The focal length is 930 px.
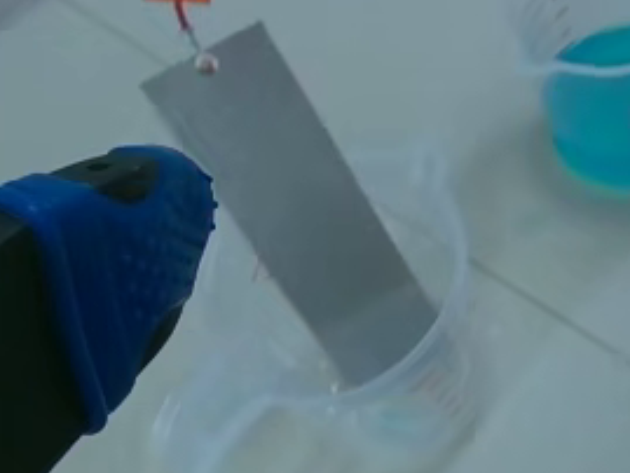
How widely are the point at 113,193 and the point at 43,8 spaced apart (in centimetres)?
53.2

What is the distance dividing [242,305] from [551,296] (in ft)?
0.436

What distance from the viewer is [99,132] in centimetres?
51.3

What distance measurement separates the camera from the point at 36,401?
0.094 meters

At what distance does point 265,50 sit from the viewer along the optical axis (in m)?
0.316

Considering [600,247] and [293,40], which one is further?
[293,40]

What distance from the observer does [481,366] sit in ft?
1.181

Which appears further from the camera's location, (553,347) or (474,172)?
(474,172)

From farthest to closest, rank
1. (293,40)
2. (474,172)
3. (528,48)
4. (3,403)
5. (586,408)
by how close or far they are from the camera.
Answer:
(293,40)
(474,172)
(528,48)
(586,408)
(3,403)

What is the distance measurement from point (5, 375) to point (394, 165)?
35.0 centimetres

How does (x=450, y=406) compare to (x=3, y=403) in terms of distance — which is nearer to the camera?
(x=3, y=403)

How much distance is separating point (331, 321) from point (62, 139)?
0.234 m

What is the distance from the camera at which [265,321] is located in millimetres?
382

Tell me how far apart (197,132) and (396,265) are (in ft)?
0.289

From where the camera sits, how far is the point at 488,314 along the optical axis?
37.1 centimetres

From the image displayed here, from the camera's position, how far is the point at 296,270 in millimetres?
345

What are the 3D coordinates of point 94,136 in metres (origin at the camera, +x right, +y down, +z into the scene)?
(-0.114, -0.054, 0.512)

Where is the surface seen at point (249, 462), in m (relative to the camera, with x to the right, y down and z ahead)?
(-0.024, 0.087, 0.375)

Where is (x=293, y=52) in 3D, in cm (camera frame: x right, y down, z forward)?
(-1.0, -9.8, 49.6)

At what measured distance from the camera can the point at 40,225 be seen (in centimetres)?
9.2

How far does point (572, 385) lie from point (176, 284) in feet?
0.849

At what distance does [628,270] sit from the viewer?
358 mm

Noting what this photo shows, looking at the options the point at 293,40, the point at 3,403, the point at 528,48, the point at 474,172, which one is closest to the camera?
the point at 3,403
